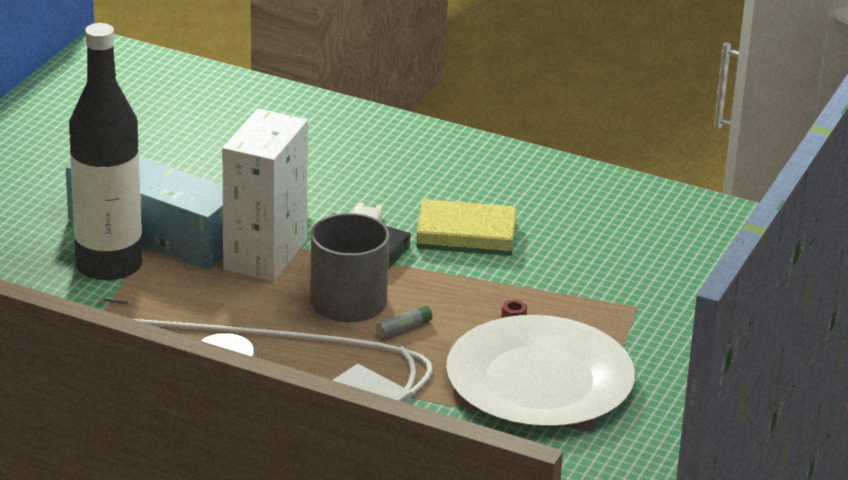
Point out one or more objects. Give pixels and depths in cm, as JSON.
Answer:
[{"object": "mug", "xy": [349, 267], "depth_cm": 276.5}]

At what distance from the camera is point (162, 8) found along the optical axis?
4.734 meters

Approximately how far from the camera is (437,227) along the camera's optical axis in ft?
9.620

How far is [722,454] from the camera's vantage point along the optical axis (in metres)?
2.352

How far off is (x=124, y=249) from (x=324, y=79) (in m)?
1.238

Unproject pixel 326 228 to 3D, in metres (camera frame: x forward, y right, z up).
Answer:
(2.825, -0.109, 0.013)

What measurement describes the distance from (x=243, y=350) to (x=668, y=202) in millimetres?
709

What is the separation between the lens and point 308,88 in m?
3.249

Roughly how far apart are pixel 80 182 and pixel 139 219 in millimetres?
89

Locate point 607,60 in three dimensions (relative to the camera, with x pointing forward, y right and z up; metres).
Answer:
(4.621, 0.336, 0.329)

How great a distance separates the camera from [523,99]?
4.488 m

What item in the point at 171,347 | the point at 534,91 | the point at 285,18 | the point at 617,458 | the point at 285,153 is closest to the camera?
the point at 171,347

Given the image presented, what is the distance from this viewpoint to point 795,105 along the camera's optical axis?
3.750m

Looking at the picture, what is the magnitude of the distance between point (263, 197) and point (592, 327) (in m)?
0.394

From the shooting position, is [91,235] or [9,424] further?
[91,235]

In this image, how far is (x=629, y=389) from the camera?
268.9 centimetres

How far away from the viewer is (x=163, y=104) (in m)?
3.201

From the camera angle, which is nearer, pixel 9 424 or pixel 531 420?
pixel 9 424
